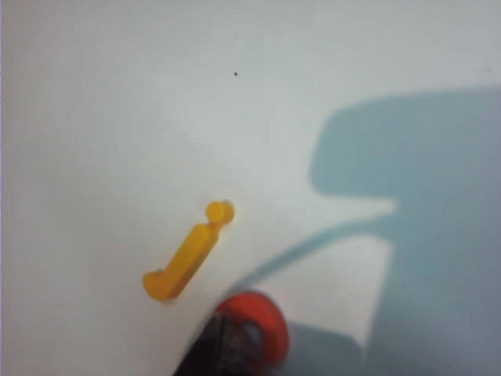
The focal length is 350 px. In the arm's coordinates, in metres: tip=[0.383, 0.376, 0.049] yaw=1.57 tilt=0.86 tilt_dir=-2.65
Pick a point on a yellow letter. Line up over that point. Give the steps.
Yellow letter: pixel (186, 254)
Where the gripper would land: (231, 322)
Offset right in the image: about -0.017 m
Offset up in the image: about 0.018 m
Image right, in the arm's axes = (cos(yaw), sin(yaw)) = (cos(1.57), sin(1.57)) = (0.001, 1.000)
Image up, in the arm's axes = (-sin(yaw), cos(yaw)) = (-1.000, 0.001)
Move = offset right * image right + offset up * image up = -0.017 * (0.001, 1.000) + 0.018 * (-1.000, 0.001) = (-0.018, -0.017) m
Goal = tip + move = (0.383, 0.376) + (-0.018, -0.017) = (0.365, 0.359) m
Distance to move = sqrt((-0.018)^2 + (-0.017)^2) = 0.025 m
Lined up before moving (within 0.02 m)? 0.025 >= 0.02, so no
